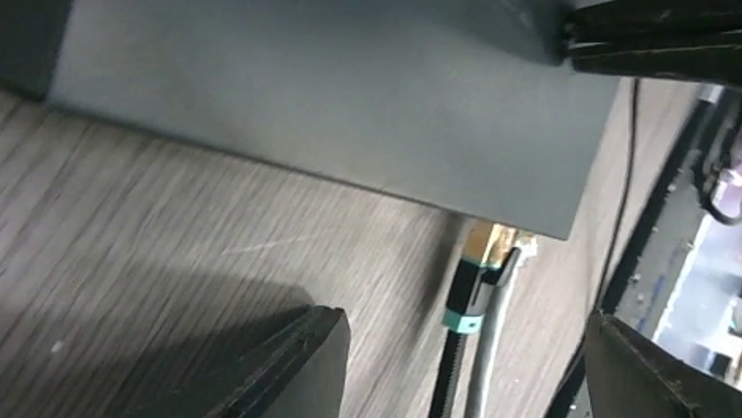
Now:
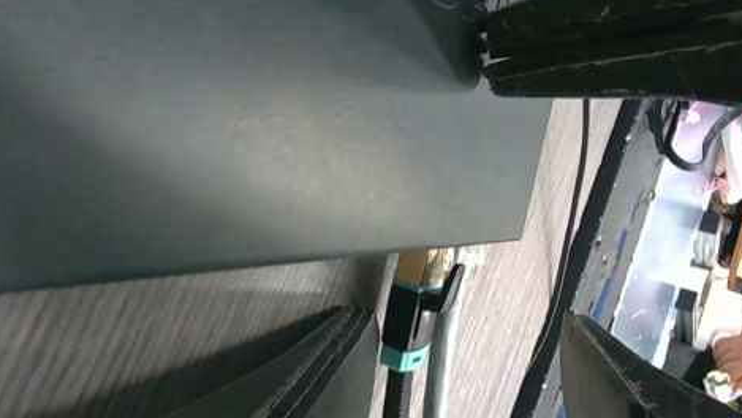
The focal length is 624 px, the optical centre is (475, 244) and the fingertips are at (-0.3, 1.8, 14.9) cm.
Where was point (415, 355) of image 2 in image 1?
[471, 321]
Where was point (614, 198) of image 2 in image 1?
[653, 242]
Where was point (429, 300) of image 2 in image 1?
[488, 274]
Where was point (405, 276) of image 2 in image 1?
[471, 252]
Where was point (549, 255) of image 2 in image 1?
[589, 280]
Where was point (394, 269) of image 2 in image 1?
[463, 246]
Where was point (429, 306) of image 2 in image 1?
[487, 279]
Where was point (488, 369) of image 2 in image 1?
[524, 370]
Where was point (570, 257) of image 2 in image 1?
[608, 287]
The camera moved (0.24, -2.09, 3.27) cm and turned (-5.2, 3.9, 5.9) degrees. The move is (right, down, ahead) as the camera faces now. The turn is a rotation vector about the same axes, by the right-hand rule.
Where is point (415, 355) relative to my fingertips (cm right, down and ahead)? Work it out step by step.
Match in image 1: (471, 321)
Lens distortion: small
Without the rotation = (471, 321) rotated by (5.2, -3.9, -5.9) degrees = (434, 266)
Disparity in y = 266 − 355 = -89 px
Pixels from centre = 266 − 244 = 22 px
Depth = (focal length × move down − pixels from centre × move ahead) / disparity = (624 × (-2.09) − 22 × 3.27) / (-89) = (-1304.16 − 71.94) / (-89) = -1376.1 / (-89) = 15.5 cm
Right of the camera = (x − centre x) × depth / focal length = (415 − 475) × 15.5 / 624 = -1.5 cm
Down from the camera = (y − centre y) × depth / focal length = (355 − 244) × 15.5 / 624 = 2.8 cm
Offset = (right, down, depth) − fingertips = (-1.5, 2.8, 15.5) − (-0.3, 1.8, 14.9) = (-1.2, 1.0, 0.6) cm
Would the fingertips close on that exact spot? yes
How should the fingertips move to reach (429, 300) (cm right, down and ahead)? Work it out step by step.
Match in image 1: (488, 274)
Lens distortion: small
Without the rotation = (488, 274) rotated by (5.2, -3.9, -5.9) degrees = (446, 218)
Disparity in y = 218 − 300 = -82 px
Pixels from centre = 218 − 244 = -26 px
Depth = (focal length × move down − pixels from centre × move ahead) / disparity = (624 × (-2.09) − (-26) × 3.27) / (-82) = (-1304.16 − (-85.02)) / (-82) = -1219.14 / (-82) = 14.9 cm
Right of the camera = (x − centre x) × depth / focal length = (429 − 475) × 14.9 / 624 = -1.1 cm
Down from the camera = (y − centre y) × depth / focal length = (300 − 244) × 14.9 / 624 = 1.3 cm
Offset = (right, down, depth) − fingertips = (-1.1, 1.3, 14.9) − (-0.3, 1.8, 14.9) = (-0.8, -0.5, 0.0) cm
Would the fingertips close on that exact spot? yes
